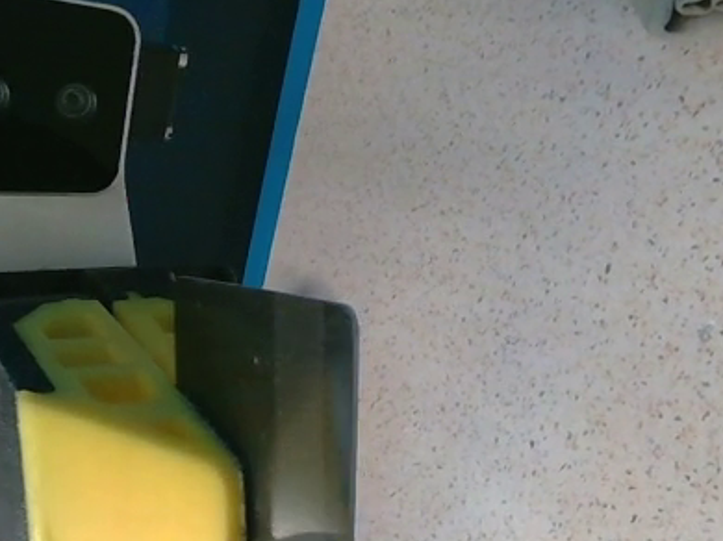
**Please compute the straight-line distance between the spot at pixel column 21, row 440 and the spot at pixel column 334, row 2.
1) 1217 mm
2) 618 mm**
2

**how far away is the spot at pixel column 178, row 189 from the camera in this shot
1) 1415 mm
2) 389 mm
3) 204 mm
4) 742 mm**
4

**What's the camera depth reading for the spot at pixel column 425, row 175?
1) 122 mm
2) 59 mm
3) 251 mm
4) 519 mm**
4

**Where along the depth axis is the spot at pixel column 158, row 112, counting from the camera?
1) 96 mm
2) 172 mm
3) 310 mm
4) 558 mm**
2

